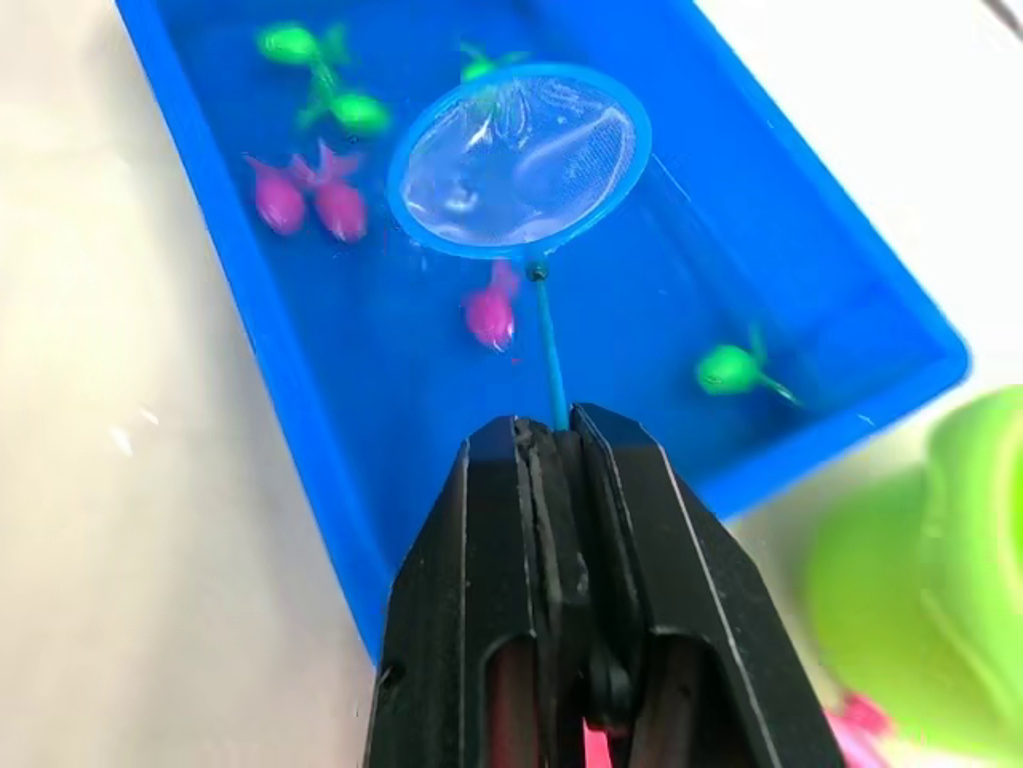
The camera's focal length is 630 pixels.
Q: If the green toy fish at x=729, y=372 were pushed to the right in the image, would it end up nearer the photo's centre?
A: No.
Q: On the horizontal interval spanning the centers of the green toy fish at x=729, y=372 and the pink fish at x=339, y=204, which end, left or right, is the pink fish at x=339, y=204 at?
A: Left.
Q: With pixel rows counted downward from the top edge, which has the larger row number, the green toy fish at x=729, y=372 or the pink fish at x=339, y=204?
A: The green toy fish.
